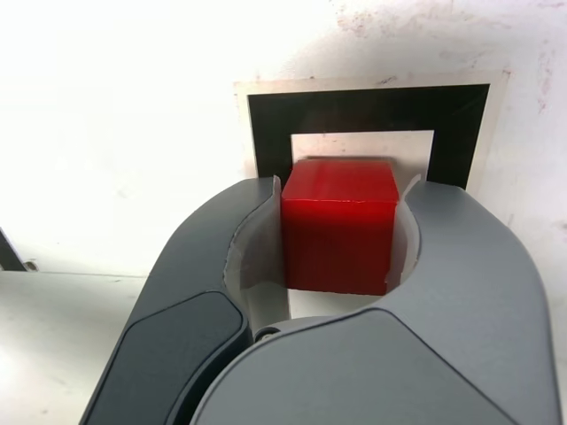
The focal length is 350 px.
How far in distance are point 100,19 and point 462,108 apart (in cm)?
15.3

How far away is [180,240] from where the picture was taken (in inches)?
3.61

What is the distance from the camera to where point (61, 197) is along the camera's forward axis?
7.69 inches

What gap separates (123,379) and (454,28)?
0.149 metres

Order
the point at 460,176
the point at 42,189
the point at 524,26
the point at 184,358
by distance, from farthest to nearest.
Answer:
1. the point at 42,189
2. the point at 460,176
3. the point at 524,26
4. the point at 184,358

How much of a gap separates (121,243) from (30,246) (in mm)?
66

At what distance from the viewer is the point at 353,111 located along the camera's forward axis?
14.8cm

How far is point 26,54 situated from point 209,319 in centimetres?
16.0

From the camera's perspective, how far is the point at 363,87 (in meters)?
0.142

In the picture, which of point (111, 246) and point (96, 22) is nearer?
point (96, 22)

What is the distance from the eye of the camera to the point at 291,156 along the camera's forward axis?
0.535ft

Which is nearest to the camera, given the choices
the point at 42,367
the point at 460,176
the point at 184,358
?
the point at 184,358

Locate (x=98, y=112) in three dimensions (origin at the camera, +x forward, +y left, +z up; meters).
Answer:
(0.164, 0.087, 0.048)

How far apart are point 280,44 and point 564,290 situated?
194mm

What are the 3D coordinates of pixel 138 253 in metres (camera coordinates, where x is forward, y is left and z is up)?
(0.212, 0.087, -0.025)

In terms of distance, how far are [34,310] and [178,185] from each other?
0.178 m

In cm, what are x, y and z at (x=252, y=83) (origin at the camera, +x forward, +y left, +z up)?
(14.7, 1.2, 5.5)

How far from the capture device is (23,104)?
0.547 ft

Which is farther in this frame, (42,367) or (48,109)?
(42,367)

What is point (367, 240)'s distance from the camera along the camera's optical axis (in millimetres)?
117

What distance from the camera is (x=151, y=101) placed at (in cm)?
15.7

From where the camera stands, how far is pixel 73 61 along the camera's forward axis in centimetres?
15.2
